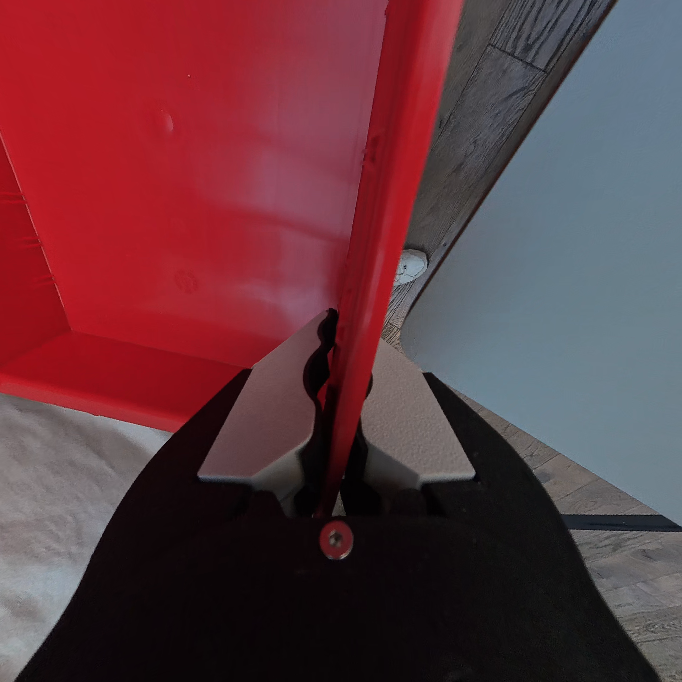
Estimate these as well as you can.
depth of the point at [73, 154] -> 14.5 cm
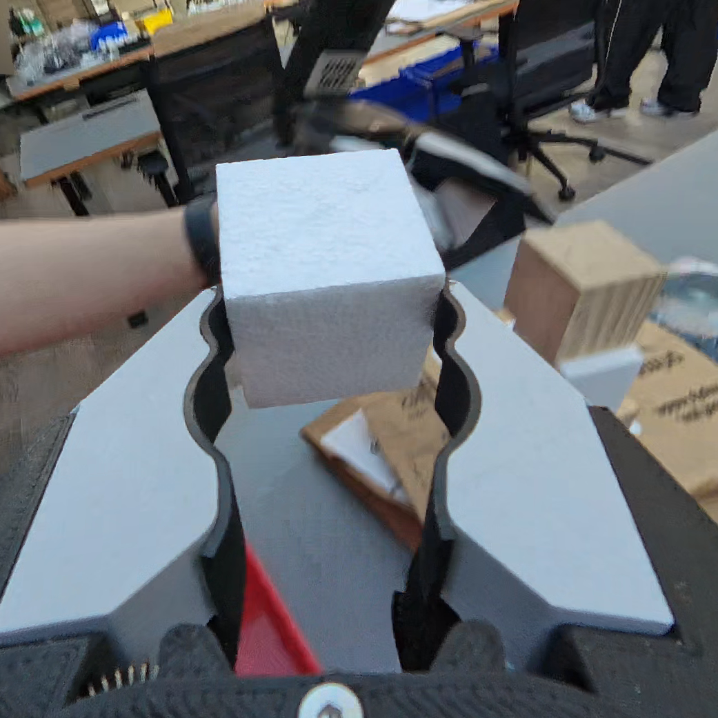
depth of the point at [221, 321] -> 12.3 cm
